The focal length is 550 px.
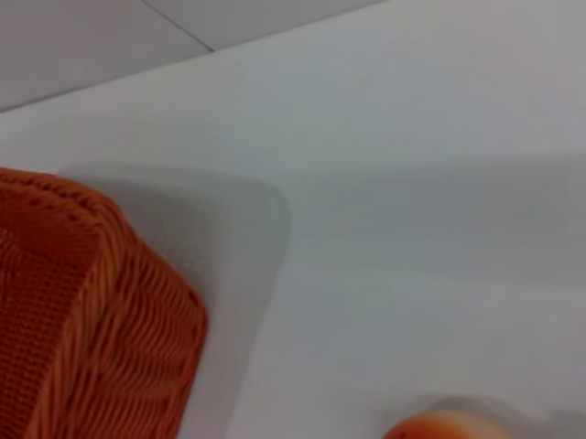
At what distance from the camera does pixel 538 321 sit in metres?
0.23

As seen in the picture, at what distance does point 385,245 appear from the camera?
28.0 centimetres

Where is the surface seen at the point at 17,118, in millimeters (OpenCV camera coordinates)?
(-291, -106, 580)

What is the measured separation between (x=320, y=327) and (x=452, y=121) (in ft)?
0.41

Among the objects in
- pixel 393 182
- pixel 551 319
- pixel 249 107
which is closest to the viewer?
pixel 551 319

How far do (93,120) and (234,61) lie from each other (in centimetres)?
16.2

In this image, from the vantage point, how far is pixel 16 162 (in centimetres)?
55.7

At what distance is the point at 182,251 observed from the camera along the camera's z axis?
367 mm

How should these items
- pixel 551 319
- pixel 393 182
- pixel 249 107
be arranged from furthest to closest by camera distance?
pixel 249 107 → pixel 393 182 → pixel 551 319

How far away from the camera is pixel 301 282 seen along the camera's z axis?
0.30 meters

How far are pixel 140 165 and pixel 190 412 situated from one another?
188 millimetres

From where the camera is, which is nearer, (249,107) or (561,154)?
(561,154)

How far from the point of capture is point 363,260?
28.5 cm

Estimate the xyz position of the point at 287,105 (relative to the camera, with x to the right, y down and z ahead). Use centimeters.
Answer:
(-0.7, -7.1, 34.2)

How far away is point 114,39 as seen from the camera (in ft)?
1.27

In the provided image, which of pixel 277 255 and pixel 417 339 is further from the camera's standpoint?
pixel 277 255

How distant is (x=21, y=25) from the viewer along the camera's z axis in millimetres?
387

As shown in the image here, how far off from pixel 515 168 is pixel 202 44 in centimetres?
22.7

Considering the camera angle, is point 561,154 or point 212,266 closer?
point 561,154

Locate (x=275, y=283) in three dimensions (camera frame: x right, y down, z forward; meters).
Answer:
(-0.014, 0.036, 0.315)

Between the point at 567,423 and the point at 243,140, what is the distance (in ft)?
0.78

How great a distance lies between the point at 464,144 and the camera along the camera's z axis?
0.27 m

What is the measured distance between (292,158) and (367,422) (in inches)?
6.01
